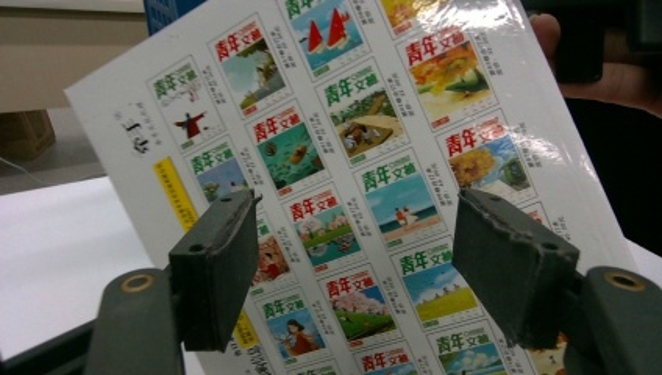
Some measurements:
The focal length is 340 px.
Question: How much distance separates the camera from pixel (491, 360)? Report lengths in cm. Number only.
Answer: 17.0

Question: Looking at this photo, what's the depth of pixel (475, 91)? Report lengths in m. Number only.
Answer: 0.155

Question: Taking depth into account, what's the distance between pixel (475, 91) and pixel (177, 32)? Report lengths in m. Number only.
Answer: 0.153

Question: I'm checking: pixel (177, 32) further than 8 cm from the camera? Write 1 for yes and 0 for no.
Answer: 1

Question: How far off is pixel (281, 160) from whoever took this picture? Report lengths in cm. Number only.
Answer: 17.6

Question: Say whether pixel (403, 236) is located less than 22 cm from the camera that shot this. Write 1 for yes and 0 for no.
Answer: 1

